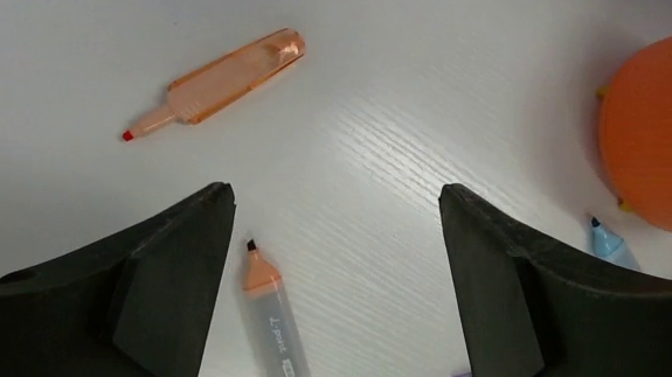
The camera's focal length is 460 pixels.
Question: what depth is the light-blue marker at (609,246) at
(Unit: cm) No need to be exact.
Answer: 33cm

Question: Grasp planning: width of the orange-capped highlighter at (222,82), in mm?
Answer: 25mm

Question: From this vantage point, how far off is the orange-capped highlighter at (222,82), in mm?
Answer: 263mm

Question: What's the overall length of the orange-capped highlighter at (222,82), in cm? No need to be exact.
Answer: 12cm

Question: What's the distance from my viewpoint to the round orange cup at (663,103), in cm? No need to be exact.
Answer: 27cm

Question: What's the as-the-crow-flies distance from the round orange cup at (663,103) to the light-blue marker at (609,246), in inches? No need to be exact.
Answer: 4in

